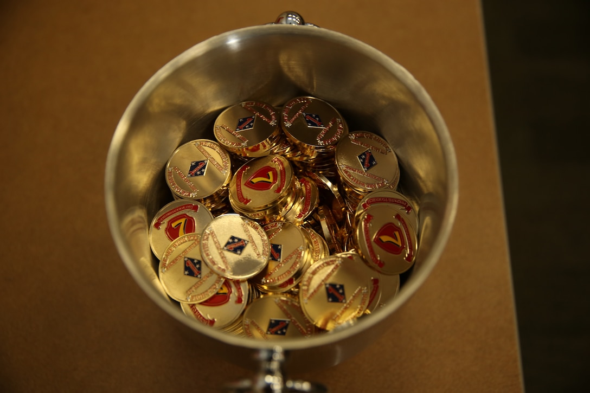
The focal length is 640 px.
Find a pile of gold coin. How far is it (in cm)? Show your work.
Location: (283, 221)
Edges: (152, 240), (411, 205)
Apparent span = sqrt((411 - 152)^2 + (240 - 205)^2) = 261 px
Real span ≈ 16.2 cm
Distance from the camera = focal length * real span / apparent span = 640 * 16.2 / 261 = 39.7 cm
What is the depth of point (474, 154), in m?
0.472
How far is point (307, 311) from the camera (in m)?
0.363
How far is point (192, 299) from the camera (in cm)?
36.9
